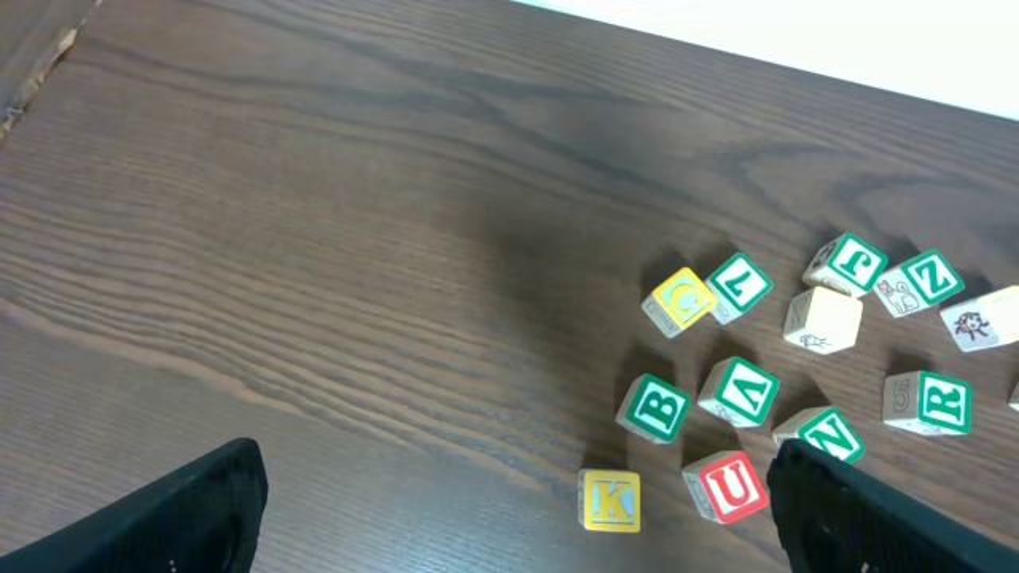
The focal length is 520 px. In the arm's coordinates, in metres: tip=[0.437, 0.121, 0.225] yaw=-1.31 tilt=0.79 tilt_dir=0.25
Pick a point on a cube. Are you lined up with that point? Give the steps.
Cube: at (730, 495)
Where the gripper would land if it went straight down: (505, 467)
Error right in the picture: about 0.121 m
Error up in the picture: about -0.015 m
Picture right, in the arm's axes = (cos(yaw), sin(yaw)) = (cos(-1.31), sin(-1.31)) = (0.258, -0.966)
Picture up, in the arm's axes = (-sin(yaw), cos(yaw)) = (0.966, 0.258)
Move = error right * picture right + error up * picture up = 0.121 * (0.258, -0.966) + (-0.015) * (0.966, 0.258) = (0.017, -0.121) m
New position = tip + move = (0.437, 0.121) + (0.017, -0.121) = (0.454, 0.000) m
Distance to move = sqrt(0.017^2 + (-0.121)^2) = 0.122 m
Lined up (within 0.02 m)? 0.122 >= 0.02, so no
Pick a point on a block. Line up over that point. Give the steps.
Block: at (825, 312)
Where the gripper would land if it went straight down: (505, 467)
Error right in the picture: about 0.190 m
Error up in the picture: about 0.089 m
Picture right, in the arm's axes = (cos(yaw), sin(yaw)) = (cos(-1.31), sin(-1.31)) = (0.258, -0.966)
Picture up, in the arm's axes = (-sin(yaw), cos(yaw)) = (0.966, 0.258)
Move = error right * picture right + error up * picture up = 0.190 * (0.258, -0.966) + 0.089 * (0.966, 0.258) = (0.135, -0.161) m
New position = tip + move = (0.437, 0.121) + (0.135, -0.161) = (0.572, -0.040) m
Distance to move = sqrt(0.135^2 + (-0.161)^2) = 0.210 m
Lined up already (within 0.02 m)? 0.210 >= 0.02, so no
